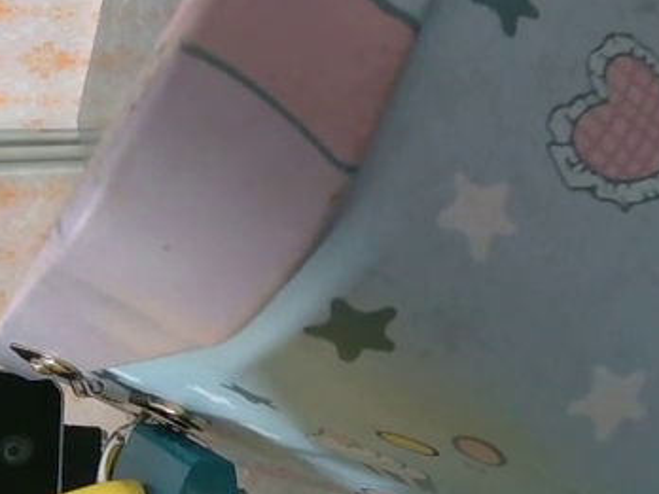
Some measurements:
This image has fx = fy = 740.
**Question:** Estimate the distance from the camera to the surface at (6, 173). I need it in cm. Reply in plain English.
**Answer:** Seen from the camera, the surface at (6, 173) lies at a depth of 81.6cm.

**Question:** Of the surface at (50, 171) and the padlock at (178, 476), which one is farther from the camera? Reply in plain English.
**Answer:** Ranking the padlock at (178, 476) and the surface at (50, 171) by depth, the farther comes out as the surface at (50, 171).

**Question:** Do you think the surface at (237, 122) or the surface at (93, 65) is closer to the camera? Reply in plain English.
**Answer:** Looking at the surface at (237, 122) and the surface at (93, 65), what sits nearer the lens is the surface at (237, 122).

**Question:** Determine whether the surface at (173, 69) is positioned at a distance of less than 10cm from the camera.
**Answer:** Yep

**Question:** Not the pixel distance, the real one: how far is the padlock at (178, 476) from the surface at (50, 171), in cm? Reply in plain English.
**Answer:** The straight-line distance between the padlock at (178, 476) and the surface at (50, 171) is 79.6cm.

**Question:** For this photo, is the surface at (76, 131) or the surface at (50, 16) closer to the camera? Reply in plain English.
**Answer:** Checking the surface at (76, 131) against the surface at (50, 16), the one with less depth is the surface at (50, 16).

